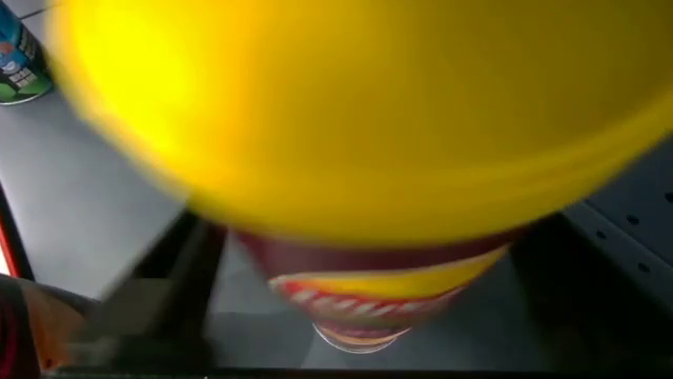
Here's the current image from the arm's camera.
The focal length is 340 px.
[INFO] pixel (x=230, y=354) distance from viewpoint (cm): 20.6
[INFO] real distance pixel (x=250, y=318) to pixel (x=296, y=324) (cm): 2.9
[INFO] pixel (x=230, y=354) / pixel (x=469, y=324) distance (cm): 14.7
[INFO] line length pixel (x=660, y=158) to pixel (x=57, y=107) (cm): 43.6
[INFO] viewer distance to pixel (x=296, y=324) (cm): 21.4
